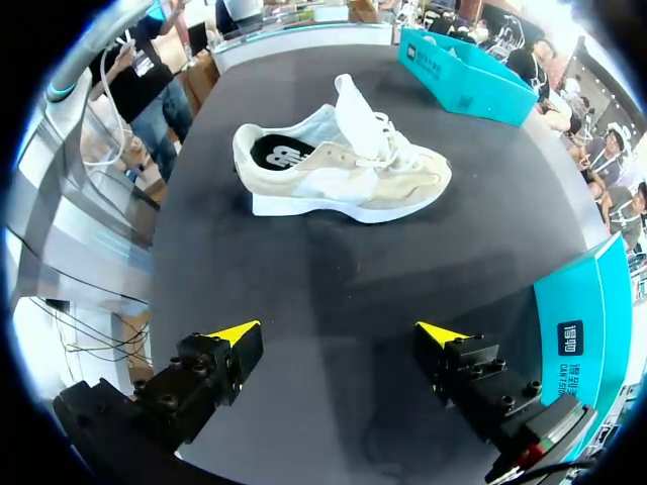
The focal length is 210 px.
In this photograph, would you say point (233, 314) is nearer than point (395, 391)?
No

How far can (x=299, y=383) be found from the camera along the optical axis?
0.706 ft

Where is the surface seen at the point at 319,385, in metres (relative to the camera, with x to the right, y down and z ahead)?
(-0.021, 0.163, 0.214)

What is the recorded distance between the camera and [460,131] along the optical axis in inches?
13.87

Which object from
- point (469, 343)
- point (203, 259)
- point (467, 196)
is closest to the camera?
point (469, 343)

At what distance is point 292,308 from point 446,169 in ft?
0.878

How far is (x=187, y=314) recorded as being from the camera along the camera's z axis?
0.801 ft

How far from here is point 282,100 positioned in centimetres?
40.1

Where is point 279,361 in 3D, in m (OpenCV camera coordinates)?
(-0.071, 0.137, 0.225)

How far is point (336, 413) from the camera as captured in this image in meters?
0.200

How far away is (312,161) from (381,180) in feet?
0.274

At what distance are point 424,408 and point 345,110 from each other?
13.47 inches

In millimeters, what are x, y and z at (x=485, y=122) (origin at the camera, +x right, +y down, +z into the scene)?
(377, -321, 372)

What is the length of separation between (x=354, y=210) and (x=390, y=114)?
26.5 centimetres

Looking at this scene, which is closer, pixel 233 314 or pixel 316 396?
pixel 316 396

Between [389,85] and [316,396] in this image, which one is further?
[389,85]

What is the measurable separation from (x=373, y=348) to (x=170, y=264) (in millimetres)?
335

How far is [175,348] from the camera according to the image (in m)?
0.226

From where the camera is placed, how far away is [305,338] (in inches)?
9.23

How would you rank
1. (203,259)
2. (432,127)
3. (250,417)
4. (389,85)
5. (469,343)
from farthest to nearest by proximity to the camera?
(389,85)
(432,127)
(203,259)
(250,417)
(469,343)

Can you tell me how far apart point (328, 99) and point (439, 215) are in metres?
0.350

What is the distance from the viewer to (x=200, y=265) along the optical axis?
0.885 ft

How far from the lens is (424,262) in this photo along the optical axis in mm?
261
